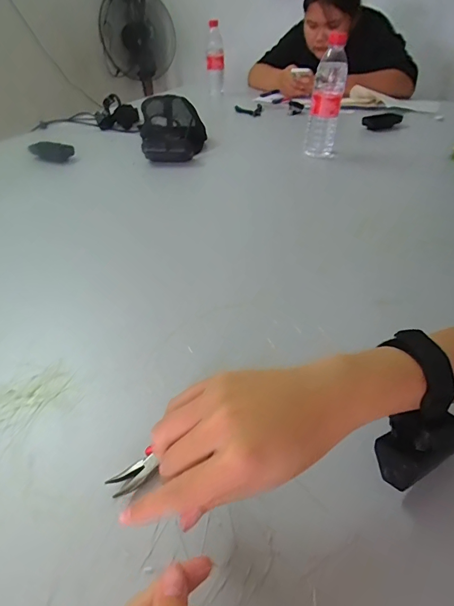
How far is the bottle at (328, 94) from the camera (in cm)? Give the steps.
Edge pixels: (340, 31), (315, 157)
Real size ~ 27.8 cm
Size in the image = sqrt((340 - 315)**2 + (157 - 31)**2) = 128 px
Focal length ~ 390 px
Distance from the camera = focal length * real size / size in the image = 390 * 27.8 / 128 = 84.7 cm
